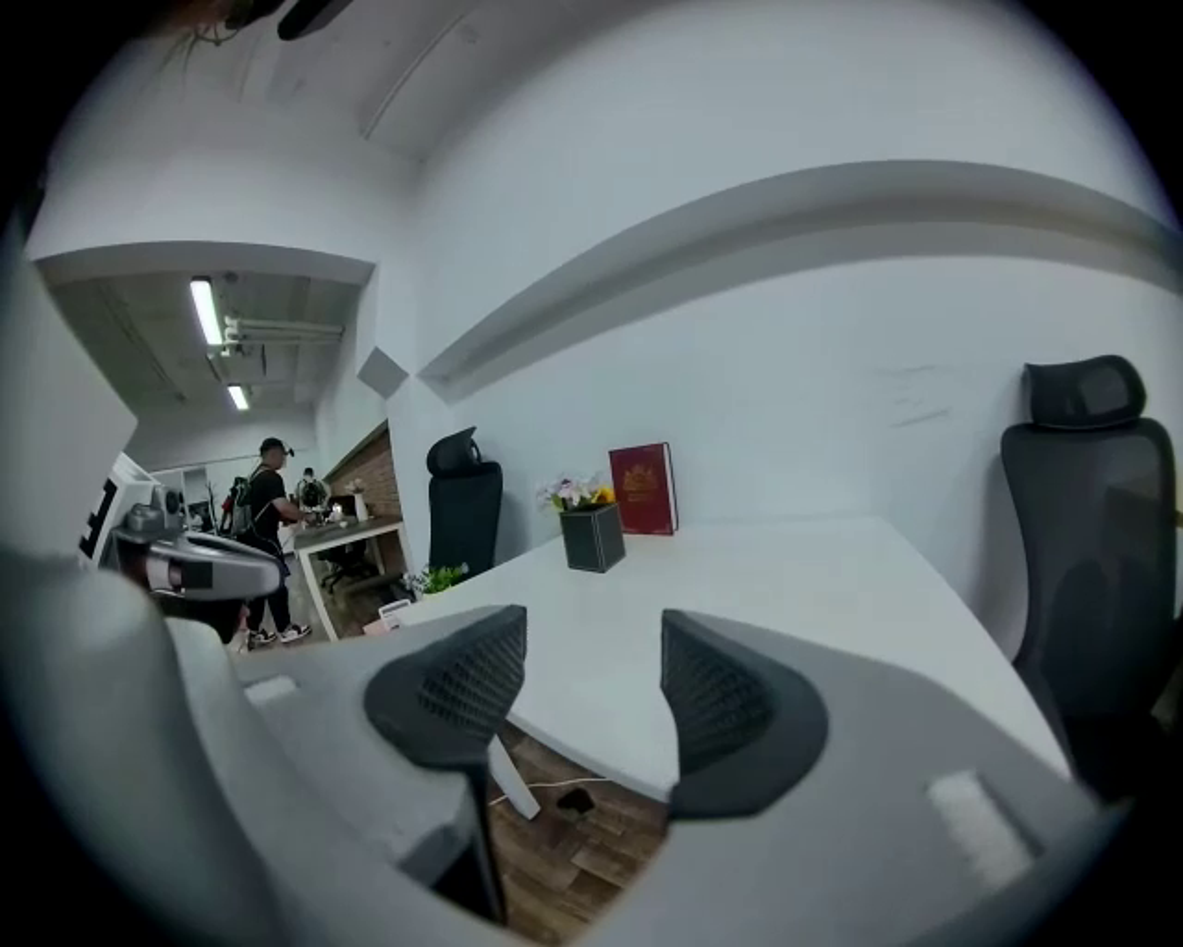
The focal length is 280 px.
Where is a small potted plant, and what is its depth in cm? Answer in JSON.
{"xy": [588, 515], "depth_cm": 50.1}
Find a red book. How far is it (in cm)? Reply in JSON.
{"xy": [642, 472], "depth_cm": 67.0}
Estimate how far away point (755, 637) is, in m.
0.07
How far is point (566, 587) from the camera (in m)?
0.47
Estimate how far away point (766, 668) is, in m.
0.06
